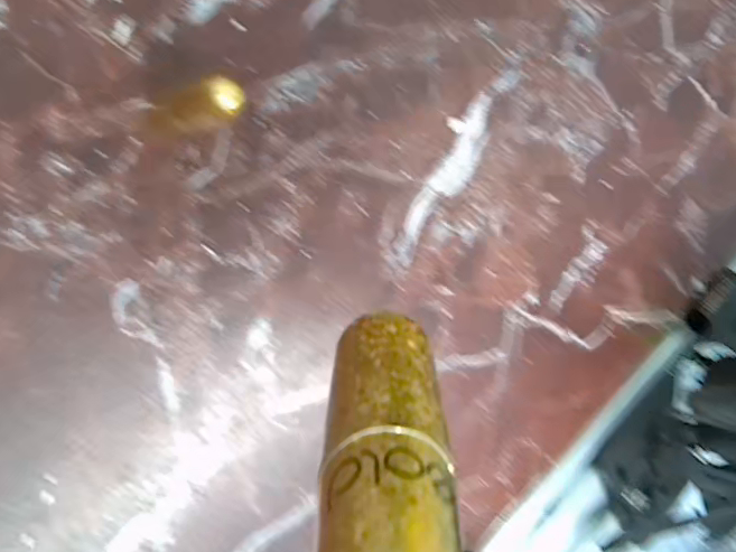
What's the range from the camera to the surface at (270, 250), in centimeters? approximately 35cm
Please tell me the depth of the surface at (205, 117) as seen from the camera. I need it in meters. approximately 0.27m
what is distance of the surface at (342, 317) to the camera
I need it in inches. approximately 15in
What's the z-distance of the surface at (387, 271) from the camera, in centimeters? approximately 39cm
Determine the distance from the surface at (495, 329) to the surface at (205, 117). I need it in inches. approximately 9in
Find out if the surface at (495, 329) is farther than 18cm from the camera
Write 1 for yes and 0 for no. 1
